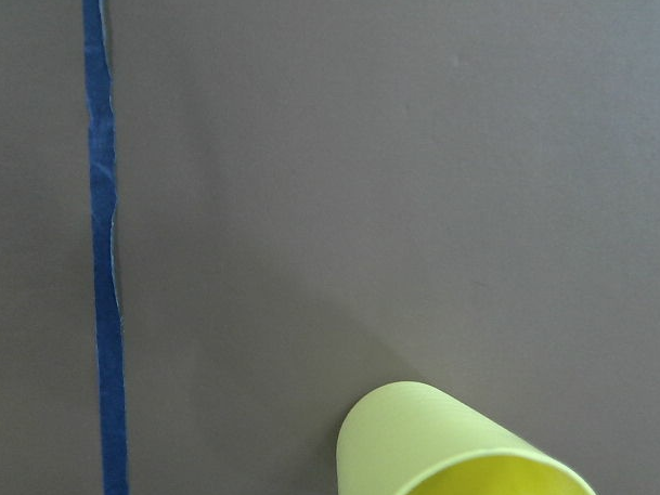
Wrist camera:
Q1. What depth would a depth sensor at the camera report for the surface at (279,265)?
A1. 8.0 in

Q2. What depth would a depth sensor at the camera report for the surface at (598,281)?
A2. 8.8 in

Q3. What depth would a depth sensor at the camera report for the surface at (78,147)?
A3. 7.4 in

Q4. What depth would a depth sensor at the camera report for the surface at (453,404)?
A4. 7.1 in

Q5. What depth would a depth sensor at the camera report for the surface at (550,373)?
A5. 8.8 in

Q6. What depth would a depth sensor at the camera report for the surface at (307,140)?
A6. 7.9 in

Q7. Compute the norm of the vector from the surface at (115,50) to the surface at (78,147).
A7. 1.5 in

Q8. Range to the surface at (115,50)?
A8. 7.4 in

